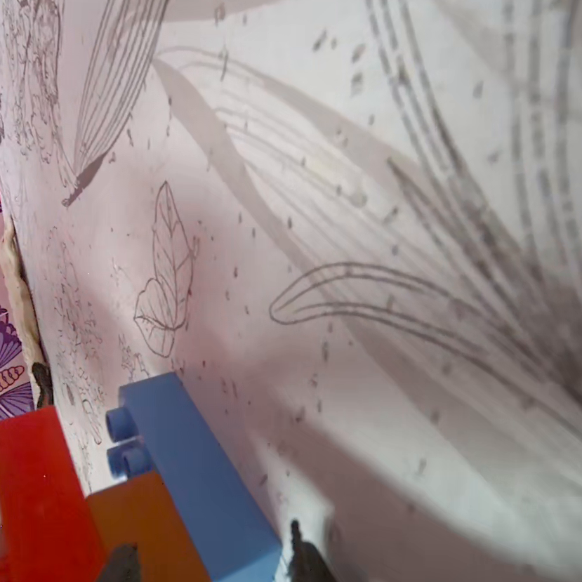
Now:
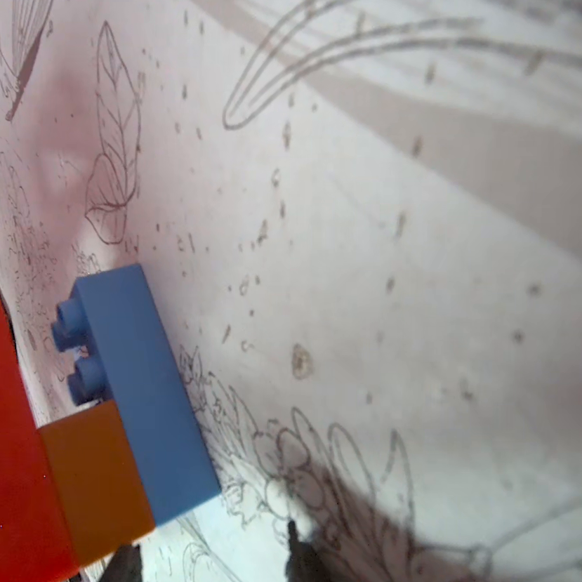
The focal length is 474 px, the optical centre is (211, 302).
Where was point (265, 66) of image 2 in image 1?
[308, 290]
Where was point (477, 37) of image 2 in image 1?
[483, 362]
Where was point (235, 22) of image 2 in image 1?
[284, 245]
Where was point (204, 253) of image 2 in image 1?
[246, 405]
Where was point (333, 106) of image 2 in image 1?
[366, 350]
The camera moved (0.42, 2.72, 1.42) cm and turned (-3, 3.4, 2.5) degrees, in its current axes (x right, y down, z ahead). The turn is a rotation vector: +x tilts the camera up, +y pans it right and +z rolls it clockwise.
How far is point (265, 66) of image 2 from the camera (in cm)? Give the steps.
Match in image 1: (308, 290)
Lens distortion: small, but non-square pixels can throw off triangulation
Estimated depth ≈ 7.4 cm
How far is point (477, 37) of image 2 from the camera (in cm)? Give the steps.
Match in image 1: (483, 362)
Lens distortion: small, but non-square pixels can throw off triangulation
Estimated depth ≈ 4.7 cm
